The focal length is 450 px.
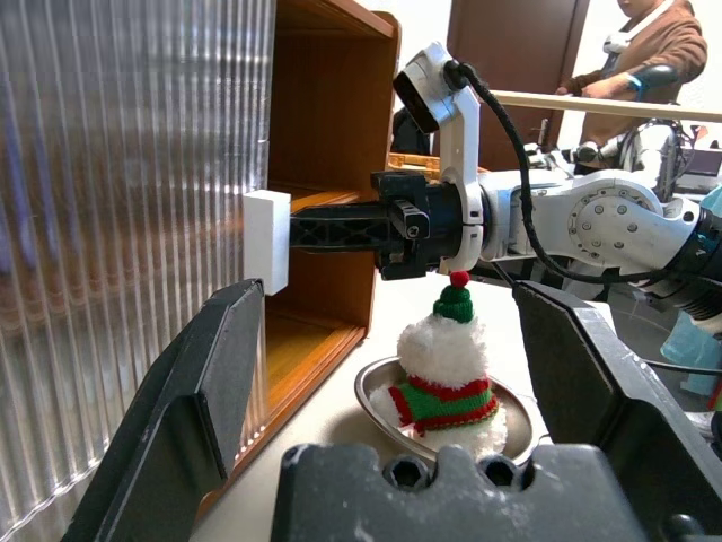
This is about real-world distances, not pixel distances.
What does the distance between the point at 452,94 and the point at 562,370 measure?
202 mm

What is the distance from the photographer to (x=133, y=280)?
184 mm

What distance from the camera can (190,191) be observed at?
202mm

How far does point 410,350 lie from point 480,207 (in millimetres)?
125

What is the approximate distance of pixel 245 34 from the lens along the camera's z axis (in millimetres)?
209

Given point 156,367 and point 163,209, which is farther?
point 163,209

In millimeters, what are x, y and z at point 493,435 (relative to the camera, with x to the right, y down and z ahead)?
(101, 125, 336)

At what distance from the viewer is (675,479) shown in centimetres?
6.3

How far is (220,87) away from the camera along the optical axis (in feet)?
0.66

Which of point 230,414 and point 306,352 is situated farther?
point 306,352

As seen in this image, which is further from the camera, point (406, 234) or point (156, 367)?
point (406, 234)

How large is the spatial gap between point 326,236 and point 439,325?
0.11 meters

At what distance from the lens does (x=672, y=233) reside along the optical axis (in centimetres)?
25.9

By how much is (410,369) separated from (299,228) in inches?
5.85

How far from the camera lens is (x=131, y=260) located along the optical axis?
18.1 centimetres

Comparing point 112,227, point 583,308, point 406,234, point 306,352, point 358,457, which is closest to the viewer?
point 358,457

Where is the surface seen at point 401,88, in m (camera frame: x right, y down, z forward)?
(0.024, -0.107, 0.260)

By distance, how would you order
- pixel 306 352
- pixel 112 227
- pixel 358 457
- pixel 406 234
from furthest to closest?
pixel 306 352, pixel 406 234, pixel 112 227, pixel 358 457

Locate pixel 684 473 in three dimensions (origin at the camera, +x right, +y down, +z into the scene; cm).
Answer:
(4.6, 2.9, 6.2)

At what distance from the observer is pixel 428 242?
10.69 inches

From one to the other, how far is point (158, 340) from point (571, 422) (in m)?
0.18

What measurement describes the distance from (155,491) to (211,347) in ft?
0.08

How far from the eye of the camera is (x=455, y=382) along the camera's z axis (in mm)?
327
